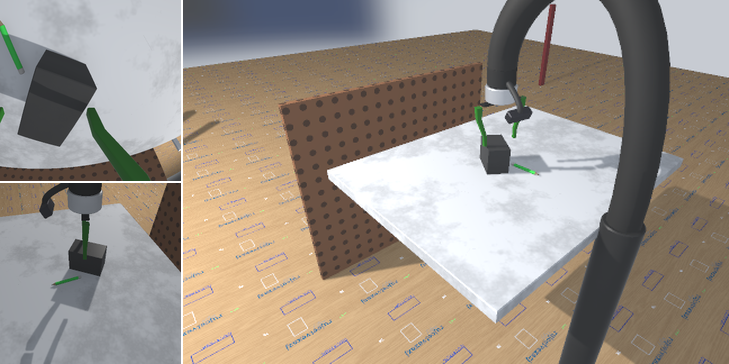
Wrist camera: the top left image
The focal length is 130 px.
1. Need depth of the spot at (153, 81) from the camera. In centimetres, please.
It's 22.1 cm away.
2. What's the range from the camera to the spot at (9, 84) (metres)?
The depth is 0.173 m.
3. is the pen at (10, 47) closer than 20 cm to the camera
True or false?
True
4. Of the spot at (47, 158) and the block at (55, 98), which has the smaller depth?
Should be the block at (55, 98).
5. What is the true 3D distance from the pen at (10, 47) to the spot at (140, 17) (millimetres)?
About 190 mm, straight-line.
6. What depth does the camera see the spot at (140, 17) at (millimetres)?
The spot at (140, 17) sits about 161 mm away.
